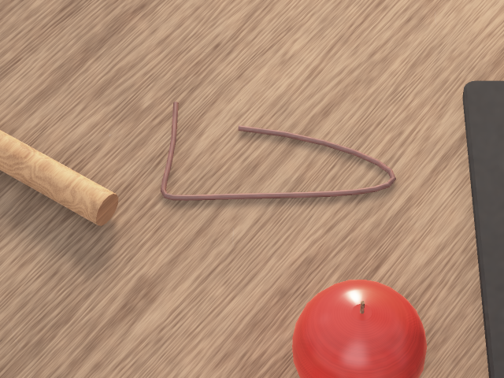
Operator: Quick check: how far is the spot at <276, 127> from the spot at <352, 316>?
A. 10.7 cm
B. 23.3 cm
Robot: B.
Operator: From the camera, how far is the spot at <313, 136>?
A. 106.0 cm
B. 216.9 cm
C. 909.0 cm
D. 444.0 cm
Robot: A.
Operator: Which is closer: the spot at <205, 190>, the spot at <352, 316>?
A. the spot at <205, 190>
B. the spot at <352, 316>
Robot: B.
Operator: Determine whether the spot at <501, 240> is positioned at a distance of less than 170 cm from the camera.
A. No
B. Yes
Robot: B.
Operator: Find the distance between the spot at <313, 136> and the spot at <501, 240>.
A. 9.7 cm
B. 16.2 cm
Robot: B.
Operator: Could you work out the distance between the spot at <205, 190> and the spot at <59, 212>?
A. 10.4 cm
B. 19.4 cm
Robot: A.
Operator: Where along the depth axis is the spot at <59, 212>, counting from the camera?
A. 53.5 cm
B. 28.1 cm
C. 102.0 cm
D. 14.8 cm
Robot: C.
